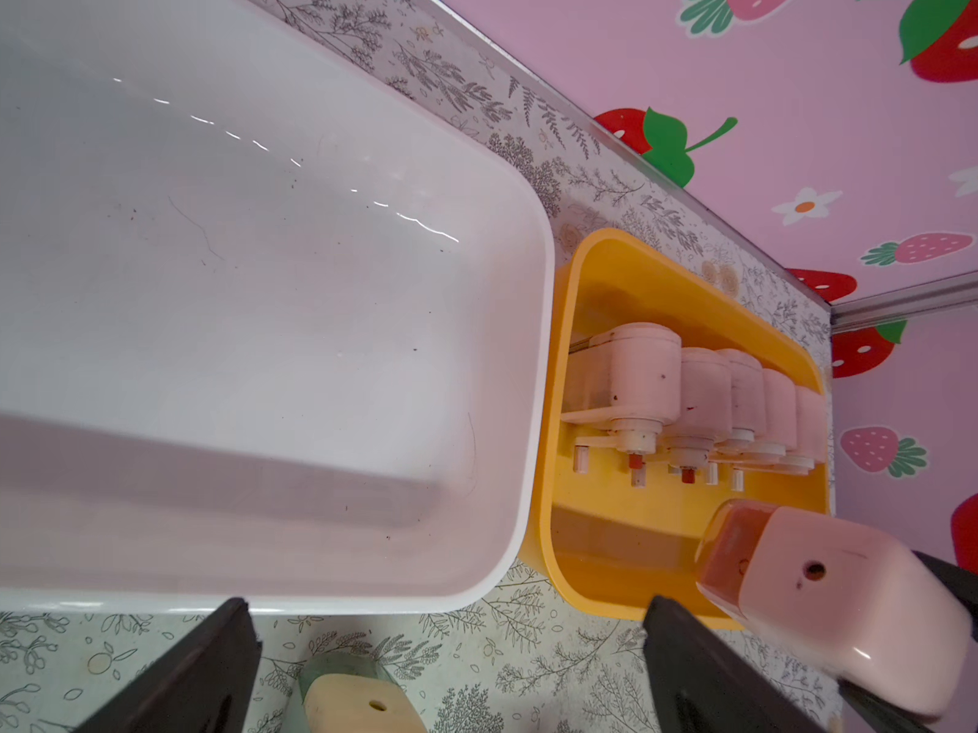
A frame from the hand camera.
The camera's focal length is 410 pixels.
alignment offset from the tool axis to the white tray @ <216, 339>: Left 13.6 cm, up 0.1 cm
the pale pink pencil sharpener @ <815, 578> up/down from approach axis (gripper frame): Down 7.0 cm
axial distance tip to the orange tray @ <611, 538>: 19.1 cm
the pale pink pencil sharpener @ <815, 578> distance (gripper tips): 18.9 cm
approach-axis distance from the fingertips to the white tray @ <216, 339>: 15.6 cm
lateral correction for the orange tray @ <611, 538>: Right
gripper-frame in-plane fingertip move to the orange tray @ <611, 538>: Right 13.3 cm, down 18.3 cm
